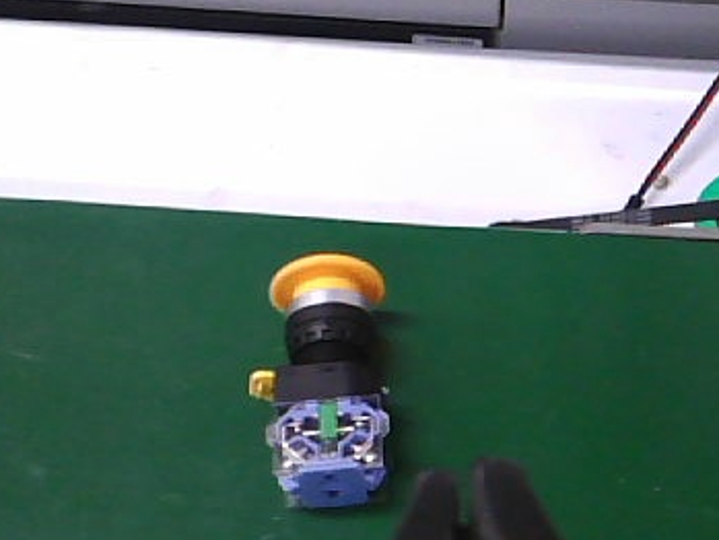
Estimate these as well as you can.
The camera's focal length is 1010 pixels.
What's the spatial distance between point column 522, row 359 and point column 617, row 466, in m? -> The direct distance between point column 522, row 359 and point column 617, row 466 works out to 0.049 m.
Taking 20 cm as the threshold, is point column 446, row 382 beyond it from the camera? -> Yes.
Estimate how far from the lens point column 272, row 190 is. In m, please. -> The distance from the camera to point column 272, row 190 is 0.485 m.
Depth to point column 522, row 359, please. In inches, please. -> Seen from the camera, point column 522, row 359 lies at a depth of 13.5 in.
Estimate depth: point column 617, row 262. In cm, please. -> The z-distance from the camera to point column 617, row 262 is 36.3 cm.
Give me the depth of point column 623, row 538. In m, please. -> Point column 623, row 538 has a depth from the camera of 0.300 m.
